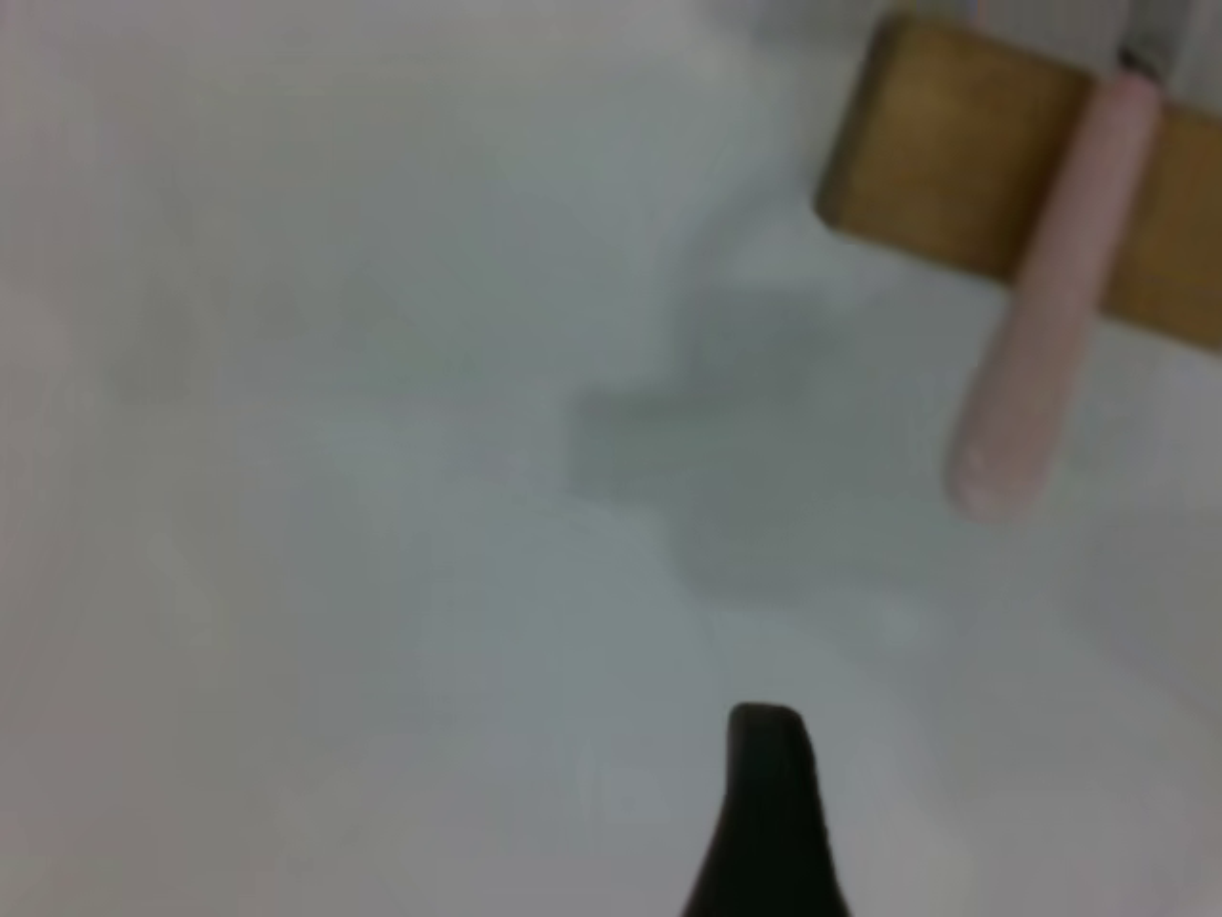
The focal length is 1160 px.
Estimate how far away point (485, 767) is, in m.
0.25
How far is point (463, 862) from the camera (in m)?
0.26
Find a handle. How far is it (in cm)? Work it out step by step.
Pixel: (1020, 396)
Opposite edges: (980, 521), (1125, 72)
Apparent size = √((1125 − 980)² + (521 − 72)²) = 472 px
Physical size ≈ 7.1 cm
Distance from the camera = focal length × physical size ÷ apparent size = 1160 × 7.1 ÷ 472 = 17.4 cm
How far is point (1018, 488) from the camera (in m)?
0.18
